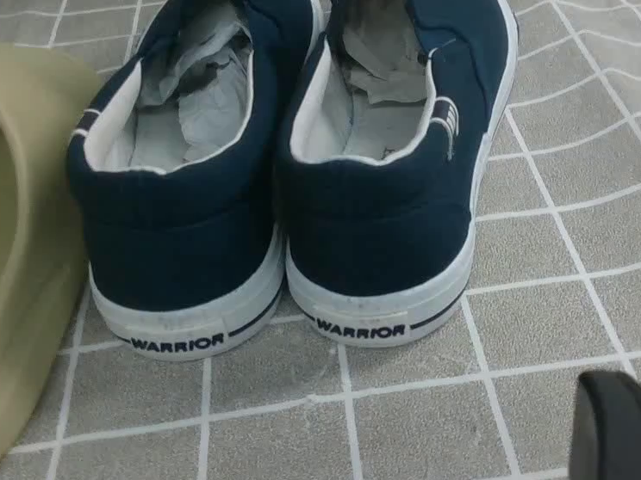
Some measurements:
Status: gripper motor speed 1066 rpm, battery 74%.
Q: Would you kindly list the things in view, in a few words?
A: Pair of shoes, checked grey cloth, yellowish-beige curved object, dark object at the edge
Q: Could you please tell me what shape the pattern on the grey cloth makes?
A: The white lines on the cloth form a grid of roughly square shapes.
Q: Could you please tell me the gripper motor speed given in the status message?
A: The gripper motor speed is 1066 rpm.
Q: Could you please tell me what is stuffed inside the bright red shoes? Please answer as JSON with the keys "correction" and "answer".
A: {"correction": "The shoes are dark navy blue, not bright red.", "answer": "Crumpled, pale paper-like material"}
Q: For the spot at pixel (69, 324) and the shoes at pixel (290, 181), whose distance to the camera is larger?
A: The spot at pixel (69, 324), by depth.
